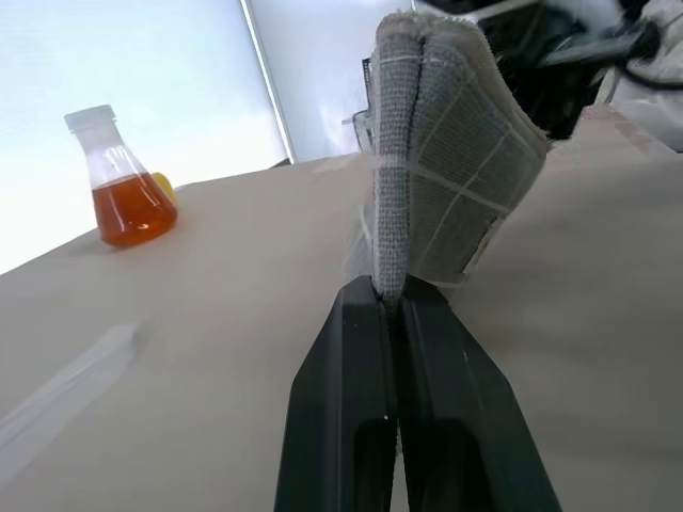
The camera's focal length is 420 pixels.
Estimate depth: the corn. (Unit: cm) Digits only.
No corn visible.
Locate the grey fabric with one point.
<448, 149>
